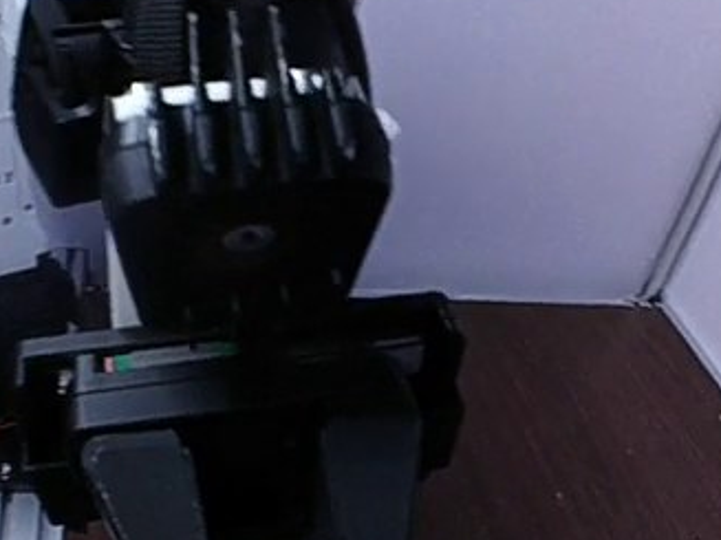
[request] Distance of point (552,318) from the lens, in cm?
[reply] 84.1
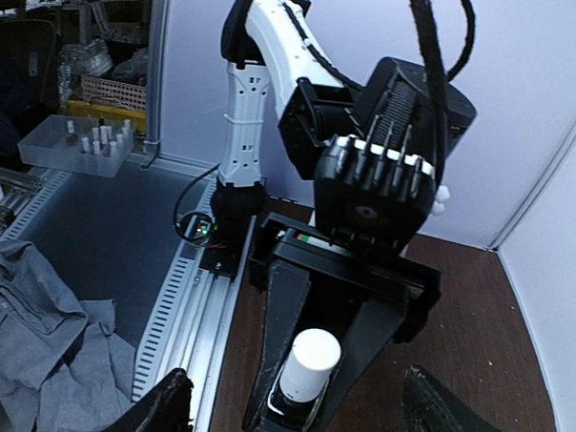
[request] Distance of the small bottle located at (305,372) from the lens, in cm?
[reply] 9.2
